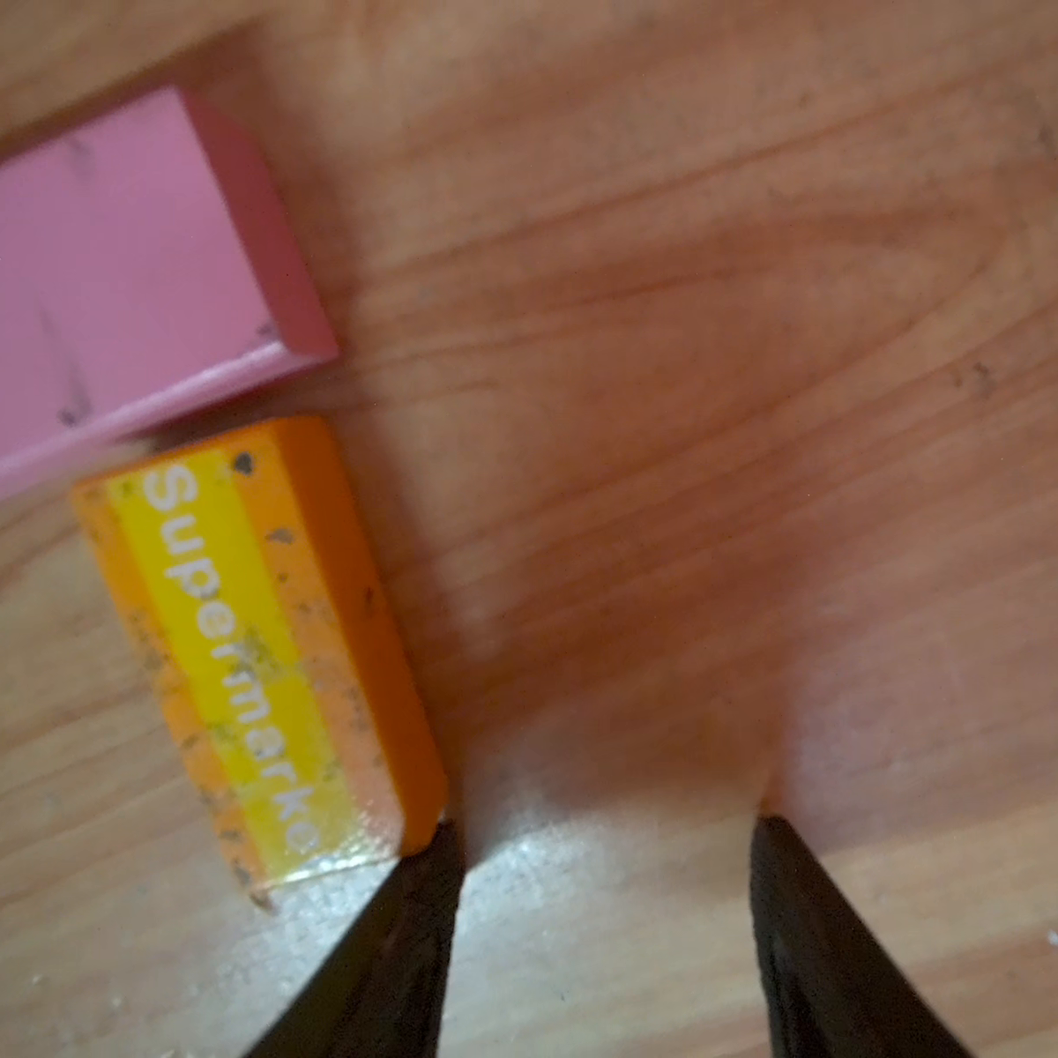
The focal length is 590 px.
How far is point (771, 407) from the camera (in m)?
0.087
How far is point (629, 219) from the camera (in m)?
0.083
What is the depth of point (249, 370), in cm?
7.3
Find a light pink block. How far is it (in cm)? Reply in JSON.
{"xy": [82, 295], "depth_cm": 7.1}
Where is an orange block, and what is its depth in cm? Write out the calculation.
Pixel: (229, 541)
Edges: (195, 445), (335, 870)
Apparent size = sqrt((335 - 195)**2 + (870 - 445)**2) = 447 px
True size ~ 5.7 cm
Distance = focal length * true size / apparent size = 590 * 5.7 / 447 = 7.5 cm
